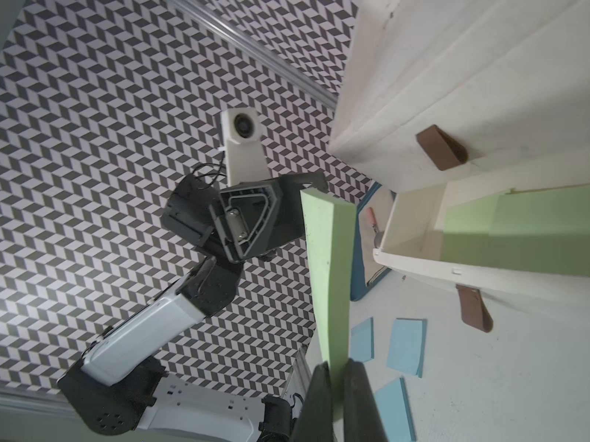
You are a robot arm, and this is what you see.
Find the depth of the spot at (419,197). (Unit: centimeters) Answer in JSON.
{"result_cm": 28.6}
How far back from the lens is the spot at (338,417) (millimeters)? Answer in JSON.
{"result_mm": 78}
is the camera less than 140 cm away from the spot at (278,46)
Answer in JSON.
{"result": true}
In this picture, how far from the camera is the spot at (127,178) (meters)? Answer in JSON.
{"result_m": 0.667}
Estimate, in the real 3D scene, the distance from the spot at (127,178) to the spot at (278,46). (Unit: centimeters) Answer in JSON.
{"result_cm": 51.1}
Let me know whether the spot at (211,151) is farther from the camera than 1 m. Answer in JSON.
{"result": false}
